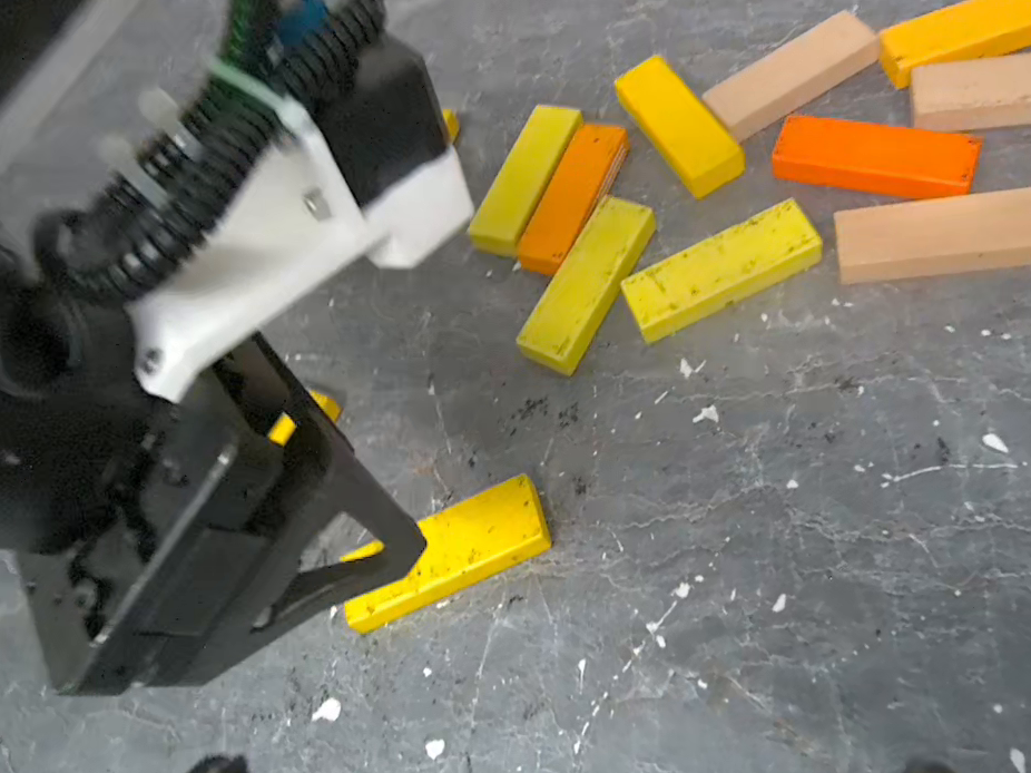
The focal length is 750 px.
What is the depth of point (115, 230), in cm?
14.4
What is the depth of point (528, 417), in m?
0.351
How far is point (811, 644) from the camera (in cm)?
27.3
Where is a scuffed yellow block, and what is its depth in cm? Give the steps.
Pixel: (766, 248)
Endpoints: (632, 313), (812, 227)
Size in pixels = √((812 - 632)² + (313 - 227)²) = 199 px
Real size ≈ 9.0 cm
Depth = focal length · real size / size in pixels = 750 · 9.0 / 199 = 33.9 cm
